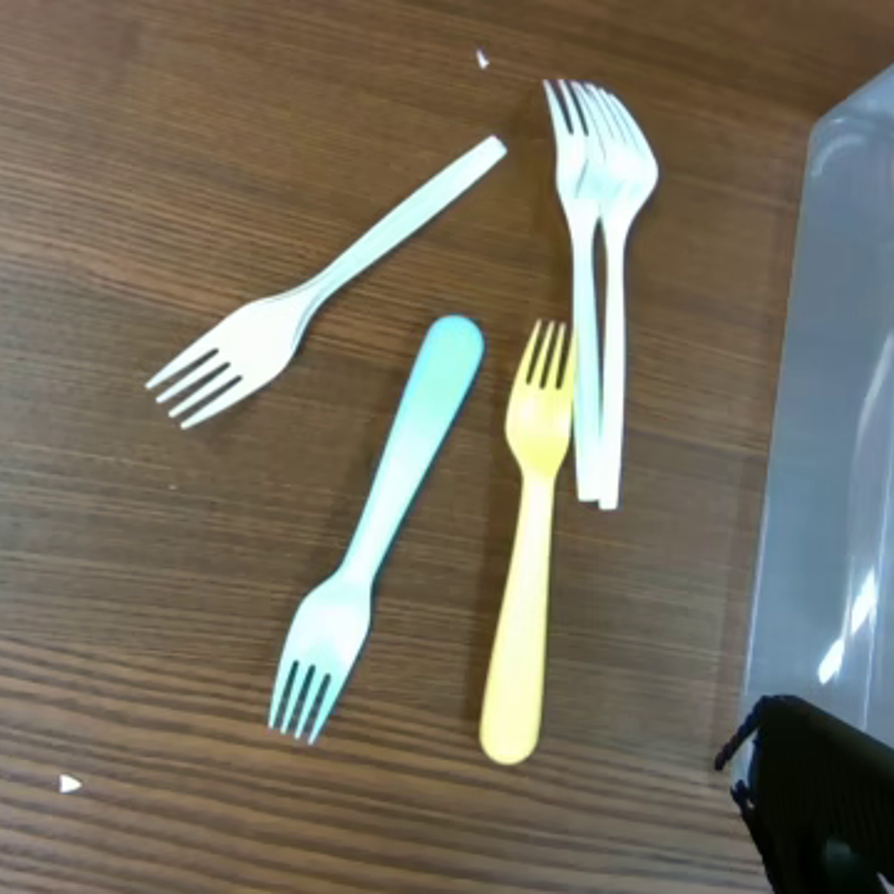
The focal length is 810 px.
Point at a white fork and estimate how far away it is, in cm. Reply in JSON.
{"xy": [572, 137], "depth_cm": 30.6}
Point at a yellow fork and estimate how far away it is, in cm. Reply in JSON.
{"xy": [545, 383], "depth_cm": 30.5}
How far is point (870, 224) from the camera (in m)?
0.29
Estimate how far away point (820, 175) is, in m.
0.33
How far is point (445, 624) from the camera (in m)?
0.29
